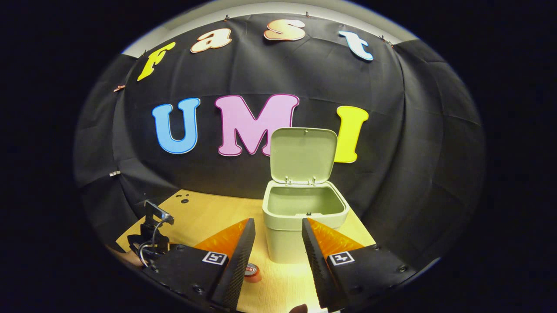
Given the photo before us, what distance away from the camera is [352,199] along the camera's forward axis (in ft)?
2.399

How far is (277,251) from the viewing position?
287 mm

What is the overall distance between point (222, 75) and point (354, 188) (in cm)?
92.9

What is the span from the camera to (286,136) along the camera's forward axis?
37.8cm

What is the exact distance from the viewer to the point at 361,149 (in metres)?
0.588

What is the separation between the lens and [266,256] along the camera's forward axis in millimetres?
379

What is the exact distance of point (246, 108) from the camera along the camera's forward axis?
51.8 centimetres

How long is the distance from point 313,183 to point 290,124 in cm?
28.2

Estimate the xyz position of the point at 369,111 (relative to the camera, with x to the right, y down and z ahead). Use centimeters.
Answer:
(42.0, -25.7, 50.4)

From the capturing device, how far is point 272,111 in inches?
20.70

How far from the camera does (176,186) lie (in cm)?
74.3

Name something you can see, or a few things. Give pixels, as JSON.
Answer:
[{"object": "bin", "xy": [300, 214]}]

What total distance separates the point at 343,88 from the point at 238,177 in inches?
27.28

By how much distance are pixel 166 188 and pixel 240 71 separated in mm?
940

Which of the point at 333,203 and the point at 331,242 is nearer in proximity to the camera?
the point at 331,242

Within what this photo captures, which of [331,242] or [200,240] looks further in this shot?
[200,240]

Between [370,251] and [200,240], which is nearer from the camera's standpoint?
[370,251]

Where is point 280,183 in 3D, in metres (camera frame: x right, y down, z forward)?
(0.006, 0.083, 0.444)
